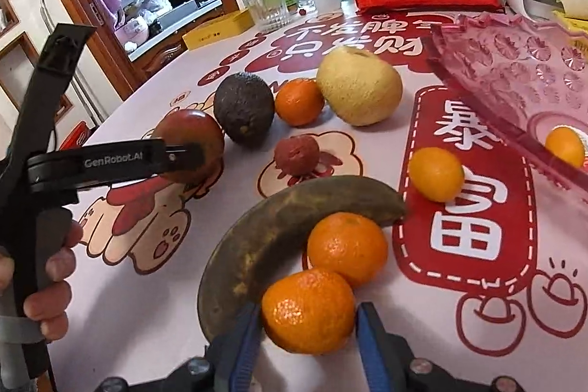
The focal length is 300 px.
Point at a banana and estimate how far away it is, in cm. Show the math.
Location: (273, 230)
Endpoints: (198, 296), (377, 180)
Size in pixels = sqrt((377 - 198)^2 + (296 - 180)^2) = 213 px
True size: about 11.8 cm
Distance from the camera = focal length * true size / size in pixels = 300 * 11.8 / 213 = 16.6 cm
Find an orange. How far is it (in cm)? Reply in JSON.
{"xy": [308, 309], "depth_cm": 9.8}
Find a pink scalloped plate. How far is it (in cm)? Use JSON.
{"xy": [531, 80], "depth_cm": 19.2}
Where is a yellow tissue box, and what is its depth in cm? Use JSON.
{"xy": [235, 23], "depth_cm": 54.9}
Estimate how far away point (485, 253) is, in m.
0.144
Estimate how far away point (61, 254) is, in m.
0.133
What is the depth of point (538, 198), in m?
0.150
